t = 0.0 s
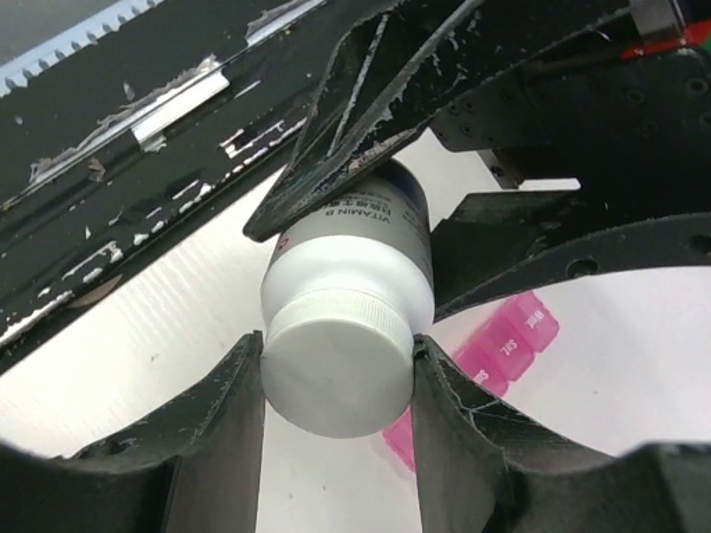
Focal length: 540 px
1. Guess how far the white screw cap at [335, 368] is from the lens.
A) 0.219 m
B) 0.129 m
B) 0.129 m
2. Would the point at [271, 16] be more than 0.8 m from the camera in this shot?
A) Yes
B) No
B) No
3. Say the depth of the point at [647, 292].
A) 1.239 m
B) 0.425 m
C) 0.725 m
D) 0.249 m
B) 0.425 m
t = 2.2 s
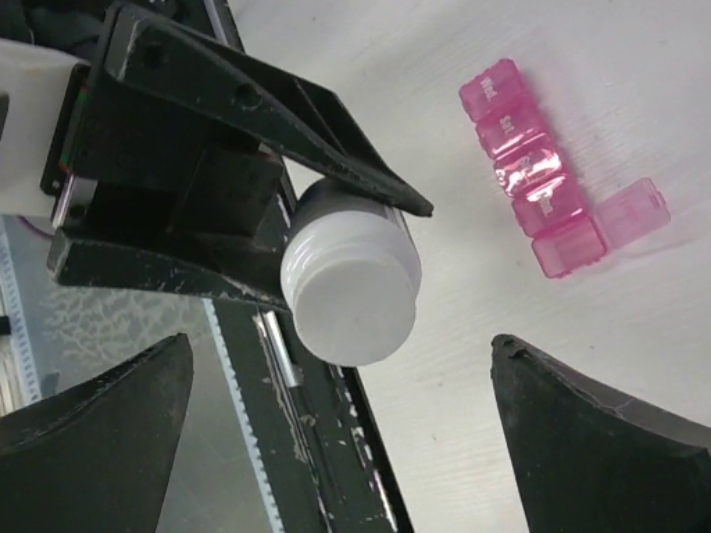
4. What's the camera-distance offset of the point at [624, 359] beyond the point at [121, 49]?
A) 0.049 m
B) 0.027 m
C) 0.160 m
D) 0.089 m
C) 0.160 m
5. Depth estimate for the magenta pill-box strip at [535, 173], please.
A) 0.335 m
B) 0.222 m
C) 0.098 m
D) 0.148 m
A) 0.335 m
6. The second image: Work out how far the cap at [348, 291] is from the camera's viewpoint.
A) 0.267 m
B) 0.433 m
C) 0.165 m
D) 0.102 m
C) 0.165 m
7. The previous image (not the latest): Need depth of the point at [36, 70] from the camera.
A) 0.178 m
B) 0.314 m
B) 0.314 m
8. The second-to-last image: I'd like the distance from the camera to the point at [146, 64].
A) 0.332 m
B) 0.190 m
A) 0.332 m
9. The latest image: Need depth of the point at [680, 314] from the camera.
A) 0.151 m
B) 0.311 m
B) 0.311 m
